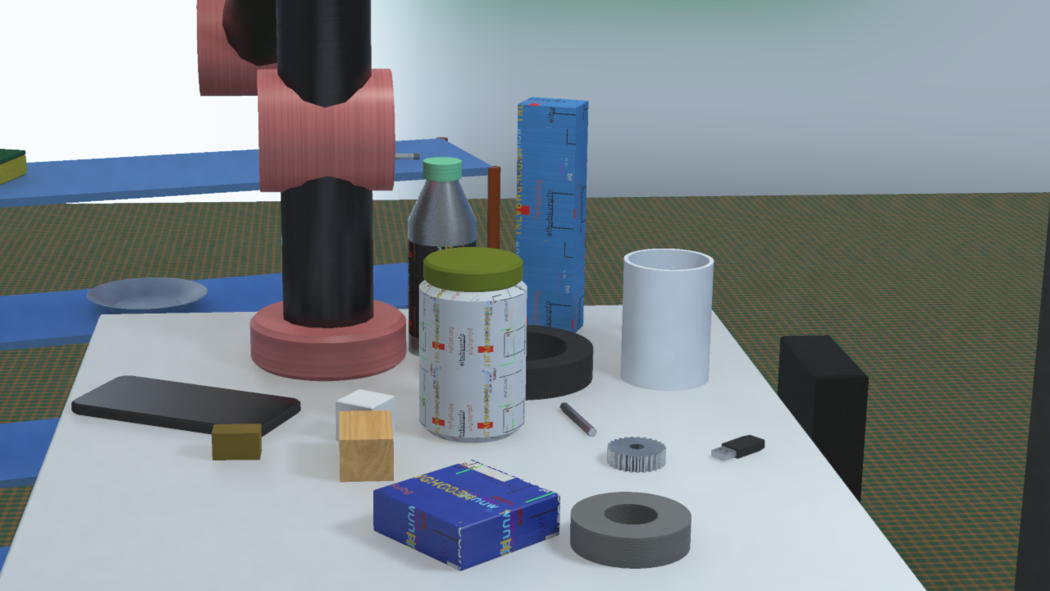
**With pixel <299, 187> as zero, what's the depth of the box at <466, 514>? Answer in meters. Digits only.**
-0.30

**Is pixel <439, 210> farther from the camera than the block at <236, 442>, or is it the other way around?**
pixel <439, 210>

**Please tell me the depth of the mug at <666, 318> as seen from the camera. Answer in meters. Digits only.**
1.35

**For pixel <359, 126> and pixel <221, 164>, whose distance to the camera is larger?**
pixel <221, 164>

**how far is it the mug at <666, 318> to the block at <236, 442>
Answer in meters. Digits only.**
0.34

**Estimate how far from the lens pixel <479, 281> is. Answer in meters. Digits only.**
1.22

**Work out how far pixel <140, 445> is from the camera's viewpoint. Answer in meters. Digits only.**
1.24

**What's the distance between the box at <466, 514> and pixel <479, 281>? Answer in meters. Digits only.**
0.21

